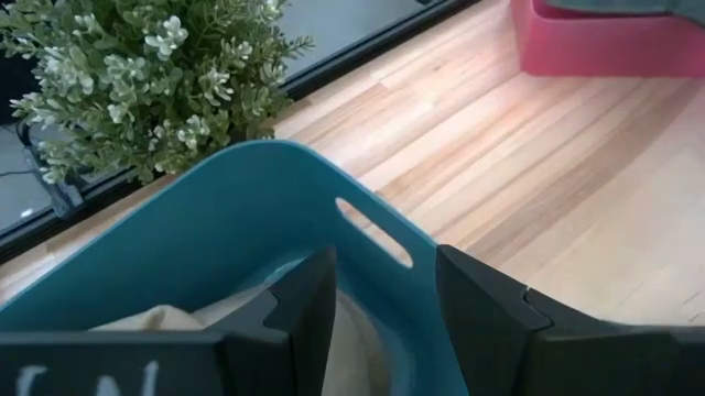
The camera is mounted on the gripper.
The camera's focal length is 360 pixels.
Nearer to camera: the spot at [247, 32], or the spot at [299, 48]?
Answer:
The spot at [247, 32].
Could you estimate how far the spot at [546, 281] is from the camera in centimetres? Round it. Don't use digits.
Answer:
Twenty-seven centimetres.
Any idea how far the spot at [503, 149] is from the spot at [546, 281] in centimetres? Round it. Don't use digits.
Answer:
Thirteen centimetres.
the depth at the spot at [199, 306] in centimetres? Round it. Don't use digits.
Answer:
Twenty-seven centimetres.
